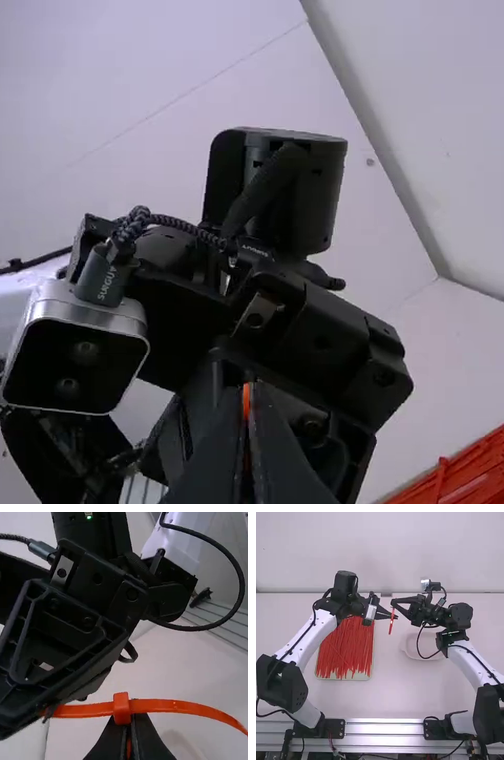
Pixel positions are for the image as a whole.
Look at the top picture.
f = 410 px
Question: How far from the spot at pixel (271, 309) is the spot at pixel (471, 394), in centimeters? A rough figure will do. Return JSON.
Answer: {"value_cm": 57}

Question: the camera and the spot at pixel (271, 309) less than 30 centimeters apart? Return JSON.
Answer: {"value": true}

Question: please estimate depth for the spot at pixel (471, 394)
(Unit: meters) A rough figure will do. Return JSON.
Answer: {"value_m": 0.59}

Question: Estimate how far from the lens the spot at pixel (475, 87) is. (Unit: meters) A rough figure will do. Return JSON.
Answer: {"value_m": 0.57}

